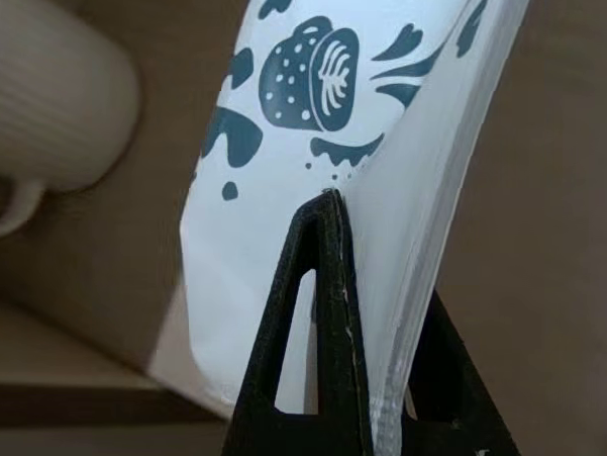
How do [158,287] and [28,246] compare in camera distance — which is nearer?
[158,287]

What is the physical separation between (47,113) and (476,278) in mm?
201

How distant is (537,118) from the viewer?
246 mm

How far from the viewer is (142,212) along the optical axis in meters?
0.330

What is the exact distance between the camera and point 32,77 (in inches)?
11.28

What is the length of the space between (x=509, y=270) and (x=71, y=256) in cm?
22.5

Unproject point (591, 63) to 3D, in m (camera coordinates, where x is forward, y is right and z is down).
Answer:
(0.241, 0.103, -0.059)

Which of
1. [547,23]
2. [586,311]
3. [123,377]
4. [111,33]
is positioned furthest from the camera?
[111,33]

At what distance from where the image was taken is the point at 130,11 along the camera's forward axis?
1.223ft

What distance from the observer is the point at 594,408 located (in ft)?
0.716

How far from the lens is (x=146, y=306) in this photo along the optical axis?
314 millimetres

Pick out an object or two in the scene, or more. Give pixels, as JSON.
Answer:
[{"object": "printed bag", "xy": [346, 68]}]

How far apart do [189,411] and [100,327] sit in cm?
6.2

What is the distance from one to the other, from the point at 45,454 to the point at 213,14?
0.223 metres

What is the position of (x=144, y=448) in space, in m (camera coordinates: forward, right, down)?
(0.296, -0.073, 0.101)

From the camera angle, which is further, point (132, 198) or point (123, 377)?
point (132, 198)

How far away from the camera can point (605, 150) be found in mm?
233

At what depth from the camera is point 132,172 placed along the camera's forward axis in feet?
1.113
